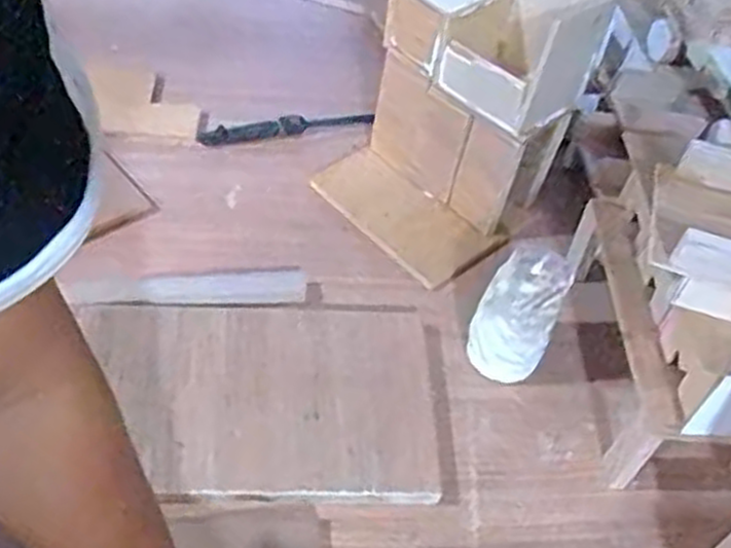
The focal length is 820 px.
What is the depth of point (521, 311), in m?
0.657
